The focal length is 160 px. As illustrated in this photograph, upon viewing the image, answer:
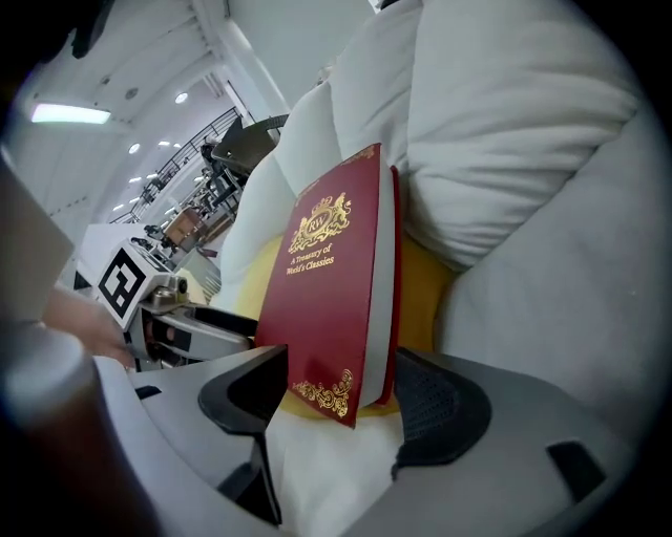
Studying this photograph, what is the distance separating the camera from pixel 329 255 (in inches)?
5.62

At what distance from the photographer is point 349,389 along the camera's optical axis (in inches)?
3.52

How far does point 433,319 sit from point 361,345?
96mm

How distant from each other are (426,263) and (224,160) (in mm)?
886

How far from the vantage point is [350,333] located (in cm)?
9.9

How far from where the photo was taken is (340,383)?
88 mm

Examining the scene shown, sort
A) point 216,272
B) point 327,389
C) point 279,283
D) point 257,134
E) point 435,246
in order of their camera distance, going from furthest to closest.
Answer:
point 257,134 > point 216,272 > point 279,283 > point 435,246 > point 327,389

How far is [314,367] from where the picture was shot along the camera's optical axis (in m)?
0.11

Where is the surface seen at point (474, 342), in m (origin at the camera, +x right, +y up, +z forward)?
(0.107, -0.056, 0.095)

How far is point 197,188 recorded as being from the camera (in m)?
2.44

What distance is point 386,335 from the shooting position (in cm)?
11.5

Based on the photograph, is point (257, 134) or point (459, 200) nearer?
point (459, 200)

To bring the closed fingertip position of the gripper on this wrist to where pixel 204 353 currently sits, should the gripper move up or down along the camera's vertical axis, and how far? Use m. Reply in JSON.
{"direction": "down", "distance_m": 0.024}

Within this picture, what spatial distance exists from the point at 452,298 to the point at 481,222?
74 millimetres

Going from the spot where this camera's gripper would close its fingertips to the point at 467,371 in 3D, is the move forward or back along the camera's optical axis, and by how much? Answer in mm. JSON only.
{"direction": "back", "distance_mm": 62}

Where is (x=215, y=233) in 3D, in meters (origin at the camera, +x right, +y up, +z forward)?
(-2.117, 0.655, 2.362)

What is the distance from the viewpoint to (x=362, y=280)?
10.8 cm

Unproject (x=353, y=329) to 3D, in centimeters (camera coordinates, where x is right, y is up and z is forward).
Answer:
(1.1, -3.8, 9.8)

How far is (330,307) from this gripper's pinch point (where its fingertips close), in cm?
2.8

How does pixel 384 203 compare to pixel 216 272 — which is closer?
pixel 384 203

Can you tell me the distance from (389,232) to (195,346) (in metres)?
0.20

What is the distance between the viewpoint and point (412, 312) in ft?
0.48

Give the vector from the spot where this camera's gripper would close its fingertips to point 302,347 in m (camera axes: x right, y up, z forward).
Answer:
(-0.021, -0.010, 0.015)

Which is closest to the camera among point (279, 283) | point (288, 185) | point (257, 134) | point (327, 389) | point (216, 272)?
point (327, 389)

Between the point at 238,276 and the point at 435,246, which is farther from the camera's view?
the point at 238,276

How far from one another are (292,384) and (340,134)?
366 mm

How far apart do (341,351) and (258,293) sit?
0.824 ft
